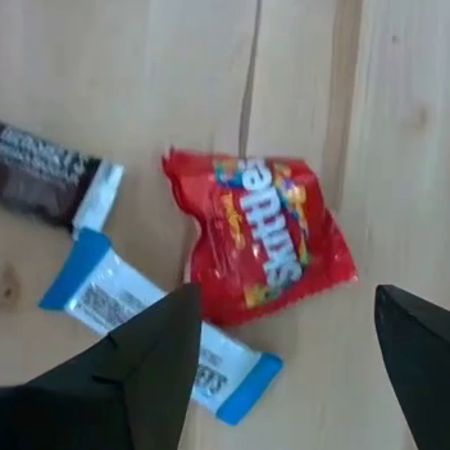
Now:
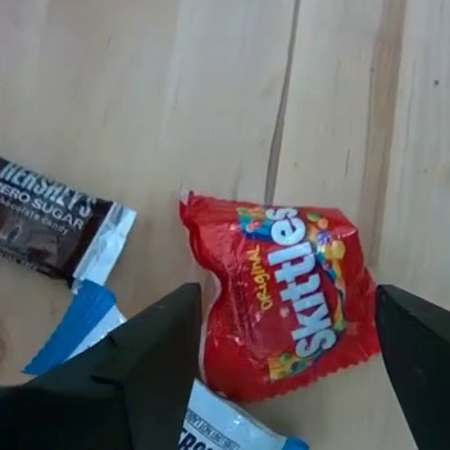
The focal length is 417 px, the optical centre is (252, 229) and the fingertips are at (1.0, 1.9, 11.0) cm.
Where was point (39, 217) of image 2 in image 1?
[38, 174]
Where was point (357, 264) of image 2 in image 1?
[317, 206]
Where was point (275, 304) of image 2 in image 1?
[248, 242]
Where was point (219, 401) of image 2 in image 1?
[204, 324]
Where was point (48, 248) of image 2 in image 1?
[48, 201]
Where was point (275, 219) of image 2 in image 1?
[245, 169]
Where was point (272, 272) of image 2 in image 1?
[244, 214]
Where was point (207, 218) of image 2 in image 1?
[186, 170]
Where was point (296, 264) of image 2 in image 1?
[264, 207]
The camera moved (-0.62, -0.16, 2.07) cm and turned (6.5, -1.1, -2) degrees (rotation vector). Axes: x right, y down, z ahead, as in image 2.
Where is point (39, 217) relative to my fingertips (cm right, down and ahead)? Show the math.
In image 1: (38, 174)
Lens distortion: small
With the camera's turn undone = (38, 174) rotated by (-6.5, 1.1, 2) degrees = (51, 215)
Disparity in x = 51 - 39 = 12 px
Pixels from centre = 51 - 252 = -201 px
Depth = (focal length · move right - pixels from centre · move ahead) / disparity = (417 · (-0.62) - (-201) · 2.07) / 12 = (-258.54 - (-416.07)) / 12 = 157.53 / 12 = 13.1 cm
Right of the camera = (x - centre x) · depth / focal length = (39 - 252) · 13.1 / 417 = -6.7 cm
Down from the camera = (y - centre y) · depth / focal length = (217 - 229) · 13.1 / 417 = -0.4 cm
Offset = (right, down, depth) - fingertips = (-6.7, -0.4, 13.1) - (1.0, 1.9, 11.0) = (-7.7, -2.3, 2.1) cm
Between the fingers? no
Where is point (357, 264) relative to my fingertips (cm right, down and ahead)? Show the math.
In image 1: (317, 206)
Lens distortion: small
With the camera's turn undone = (317, 206) rotated by (-6.5, 1.1, 2) degrees = (325, 256)
Disparity in x = 325 - 357 = -32 px
Pixels from centre = 325 - 252 = 73 px
Depth = (focal length · move right - pixels from centre · move ahead) / disparity = (417 · (-0.62) - 73 · 2.07) / (-32) = (-258.54 - 151.11) / (-32) = -409.65 / (-32) = 12.8 cm
Right of the camera = (x - centre x) · depth / focal length = (357 - 252) · 12.8 / 417 = 3.2 cm
Down from the camera = (y - centre y) · depth / focal length = (264 - 229) · 12.8 / 417 = 1.1 cm
Offset = (right, down, depth) - fingertips = (3.2, 1.1, 12.8) - (1.0, 1.9, 11.0) = (2.2, -0.8, 1.8) cm
Between the fingers? no
